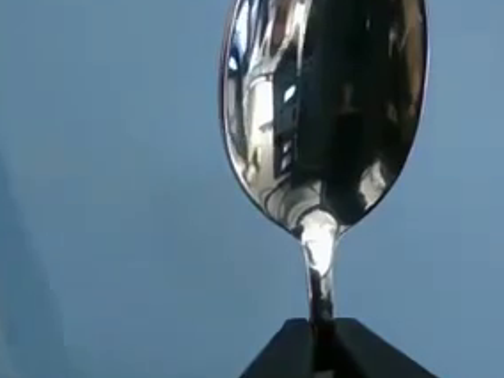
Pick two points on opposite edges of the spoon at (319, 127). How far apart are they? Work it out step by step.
Real size ≈ 3.4 cm
Endpoints: (222, 127), (416, 127)
Apparent size = 416 - 222 = 194 px
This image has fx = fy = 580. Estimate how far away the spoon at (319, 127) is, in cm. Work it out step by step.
Depth = focal length * real size / apparent size = 580 * 3.4 / 194 = 10.2 cm
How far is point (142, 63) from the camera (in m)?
0.148
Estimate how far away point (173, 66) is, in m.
0.152
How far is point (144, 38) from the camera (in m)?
0.149
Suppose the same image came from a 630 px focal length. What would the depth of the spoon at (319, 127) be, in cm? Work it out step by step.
Depth = focal length * real size / apparent size = 630 * 3.4 / 194 = 11.0 cm
